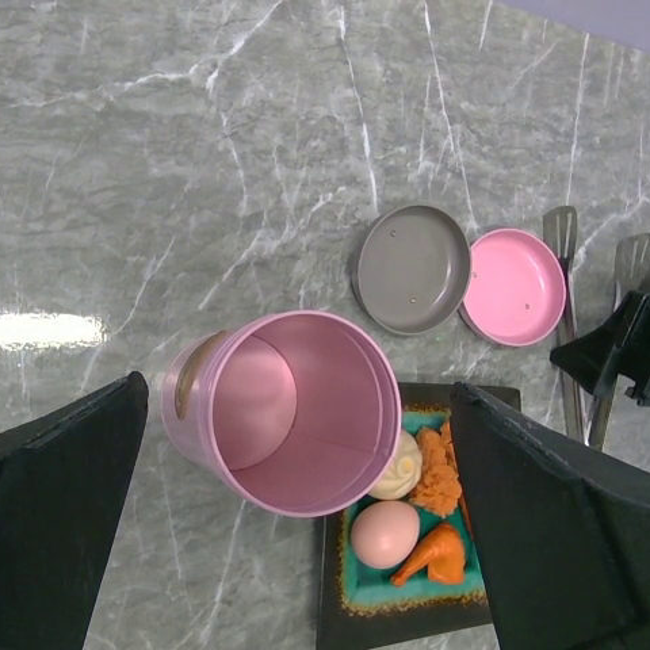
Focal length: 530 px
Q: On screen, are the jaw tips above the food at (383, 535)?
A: yes
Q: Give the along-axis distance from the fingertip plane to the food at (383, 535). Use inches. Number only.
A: 2.1
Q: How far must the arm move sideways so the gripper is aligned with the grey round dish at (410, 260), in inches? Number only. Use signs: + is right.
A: 3.3
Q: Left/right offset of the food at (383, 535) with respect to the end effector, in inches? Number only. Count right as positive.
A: 2.2
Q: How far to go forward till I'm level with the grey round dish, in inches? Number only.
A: 10.4
